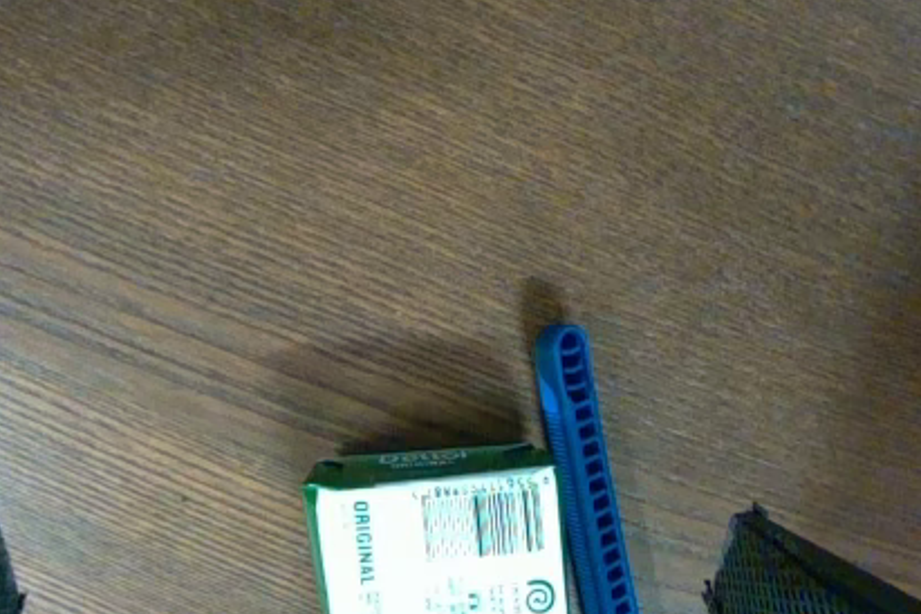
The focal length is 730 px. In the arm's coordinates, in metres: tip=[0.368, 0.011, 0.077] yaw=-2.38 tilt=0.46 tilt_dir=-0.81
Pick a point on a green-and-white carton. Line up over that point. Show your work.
Green-and-white carton: pixel (438, 545)
Where the gripper would land: (368, 441)
Error right in the image ≈ 0.015 m
Error up in the image ≈ -0.018 m
Image right, in the arm's axes = (cos(yaw), sin(yaw)) = (cos(-2.38), sin(-2.38)) = (-0.724, -0.690)
Image up, in the arm's axes = (-sin(yaw), cos(yaw)) = (0.690, -0.724)
Move = error right × image right + error up × image up = 0.015 × (-0.724, -0.690) + (-0.018) × (0.690, -0.724) = (-0.023, 0.003) m
Target = tip + move = (0.368, 0.011) + (-0.023, 0.003) = (0.345, 0.014) m
Length of the move = √((-0.023)² + 0.003²) = 0.023 m
Lined up already (within 0.02 m)? 0.023 ≥ 0.02, so no
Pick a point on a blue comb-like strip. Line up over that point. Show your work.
Blue comb-like strip: pixel (561, 346)
Where the gripper would land: (368, 441)
Error right in the image ≈ 0.045 m
Error up in the image ≈ 0.023 m
Image right, in the arm's axes = (cos(yaw), sin(yaw)) = (cos(-2.38), sin(-2.38)) = (-0.724, -0.690)
Image up, in the arm's axes = (-sin(yaw), cos(yaw)) = (0.690, -0.724)
Move = error right × image right + error up × image up = 0.045 × (-0.724, -0.690) + 0.023 × (0.690, -0.724) = (-0.017, -0.048) m
Target = tip + move = (0.368, 0.011) + (-0.017, -0.048) = (0.351, -0.037) m
Length of the move = √((-0.017)² + (-0.048)²) = 0.051 m
Lined up already (within 0.02 m)? 0.051 ≥ 0.02, so no
